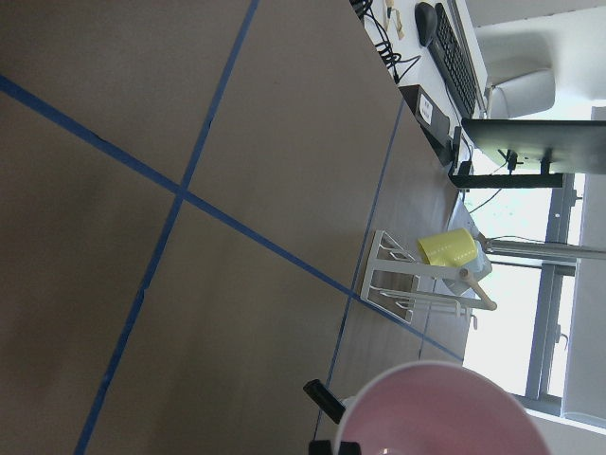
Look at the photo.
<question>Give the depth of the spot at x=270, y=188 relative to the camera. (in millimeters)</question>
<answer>554</answer>
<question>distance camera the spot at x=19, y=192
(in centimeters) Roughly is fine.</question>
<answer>32</answer>
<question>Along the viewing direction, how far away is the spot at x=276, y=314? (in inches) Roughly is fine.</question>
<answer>23</answer>
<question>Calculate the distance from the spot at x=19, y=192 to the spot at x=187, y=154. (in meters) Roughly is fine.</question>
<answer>0.16</answer>
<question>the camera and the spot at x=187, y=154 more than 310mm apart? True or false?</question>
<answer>true</answer>
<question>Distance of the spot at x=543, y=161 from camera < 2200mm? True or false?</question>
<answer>true</answer>
